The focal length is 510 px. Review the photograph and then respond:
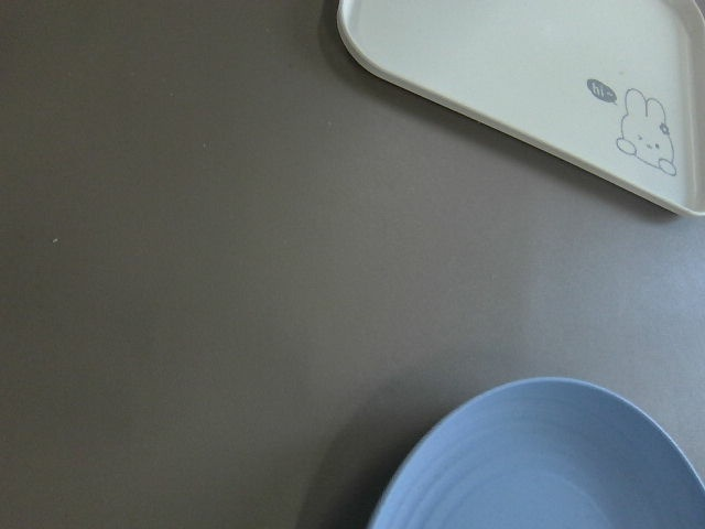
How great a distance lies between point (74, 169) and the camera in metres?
0.22

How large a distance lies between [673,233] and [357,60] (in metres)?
0.26

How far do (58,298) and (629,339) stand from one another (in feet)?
1.03

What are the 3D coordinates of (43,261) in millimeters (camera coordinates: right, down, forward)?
(-126, -2, 208)

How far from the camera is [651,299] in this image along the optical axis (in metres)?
0.34

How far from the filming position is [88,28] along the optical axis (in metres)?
0.24

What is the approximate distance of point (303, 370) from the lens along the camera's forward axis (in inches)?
9.33

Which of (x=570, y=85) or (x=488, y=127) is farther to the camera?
(x=570, y=85)

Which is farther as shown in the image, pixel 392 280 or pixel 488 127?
pixel 488 127

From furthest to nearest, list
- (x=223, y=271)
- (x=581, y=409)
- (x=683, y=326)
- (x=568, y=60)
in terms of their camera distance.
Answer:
(x=568, y=60), (x=683, y=326), (x=581, y=409), (x=223, y=271)

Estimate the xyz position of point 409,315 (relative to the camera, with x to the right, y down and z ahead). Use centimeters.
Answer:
(2.9, 2.5, 26.5)

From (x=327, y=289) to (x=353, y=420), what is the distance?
0.06m

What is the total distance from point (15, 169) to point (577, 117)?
333 mm

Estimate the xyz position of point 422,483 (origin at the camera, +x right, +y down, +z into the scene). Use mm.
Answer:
(31, 96, 228)

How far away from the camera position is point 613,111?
0.37m

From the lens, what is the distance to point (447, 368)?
266 mm

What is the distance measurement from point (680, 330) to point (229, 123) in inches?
12.35

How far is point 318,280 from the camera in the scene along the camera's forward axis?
0.25 meters

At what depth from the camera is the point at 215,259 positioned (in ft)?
0.77

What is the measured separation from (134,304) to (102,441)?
55 millimetres

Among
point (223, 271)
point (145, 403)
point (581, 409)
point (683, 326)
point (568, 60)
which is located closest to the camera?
point (145, 403)

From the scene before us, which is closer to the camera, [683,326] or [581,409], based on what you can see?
[581,409]

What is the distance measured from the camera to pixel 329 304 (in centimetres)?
25.0
